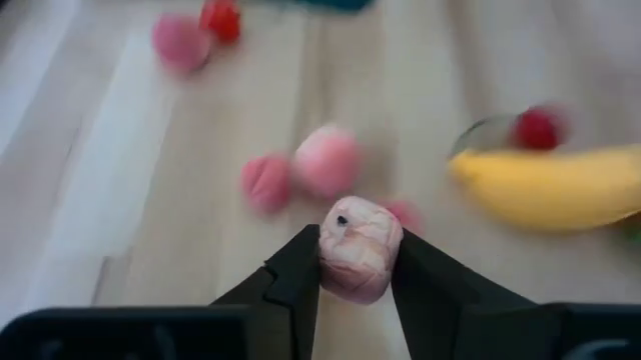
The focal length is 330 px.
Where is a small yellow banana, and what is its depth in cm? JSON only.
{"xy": [551, 193], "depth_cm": 14.2}
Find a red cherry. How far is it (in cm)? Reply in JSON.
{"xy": [537, 129], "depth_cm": 16.7}
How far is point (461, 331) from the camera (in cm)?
5.8
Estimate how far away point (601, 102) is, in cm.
19.8
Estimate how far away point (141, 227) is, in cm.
16.4
